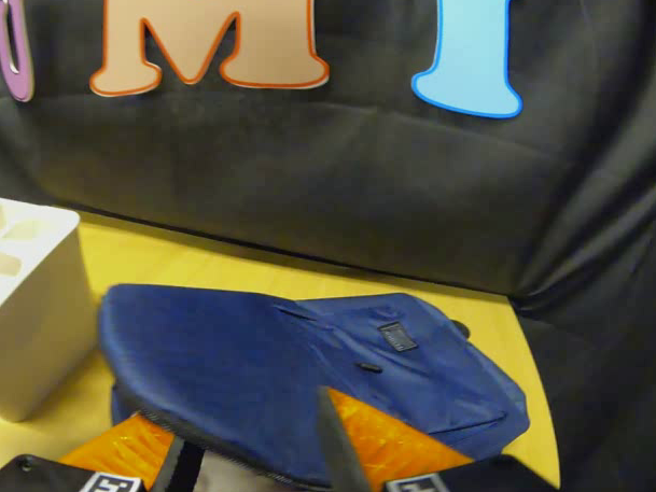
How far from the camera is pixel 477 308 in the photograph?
584 mm

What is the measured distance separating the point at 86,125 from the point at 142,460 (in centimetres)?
62.2

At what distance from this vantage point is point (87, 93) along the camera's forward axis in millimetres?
424

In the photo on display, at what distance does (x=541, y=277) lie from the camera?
0.582 m

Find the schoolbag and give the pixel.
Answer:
(317, 368)

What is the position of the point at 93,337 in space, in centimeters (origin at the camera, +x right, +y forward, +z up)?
(-30.0, 35.6, -13.8)

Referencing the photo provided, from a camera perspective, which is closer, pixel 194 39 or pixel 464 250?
pixel 194 39

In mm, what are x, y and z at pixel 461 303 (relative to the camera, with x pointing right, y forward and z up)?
(248, 591, -116)

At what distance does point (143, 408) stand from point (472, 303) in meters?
0.607

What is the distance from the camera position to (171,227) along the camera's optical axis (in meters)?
0.642

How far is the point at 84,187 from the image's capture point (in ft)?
1.754

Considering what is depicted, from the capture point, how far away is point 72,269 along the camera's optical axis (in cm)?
29.9

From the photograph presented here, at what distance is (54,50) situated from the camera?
1.199ft

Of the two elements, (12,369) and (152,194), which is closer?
(12,369)

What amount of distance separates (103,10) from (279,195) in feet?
1.556

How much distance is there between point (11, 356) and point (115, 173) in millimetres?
428

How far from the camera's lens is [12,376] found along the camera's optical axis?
212 mm

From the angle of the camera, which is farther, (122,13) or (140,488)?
(122,13)
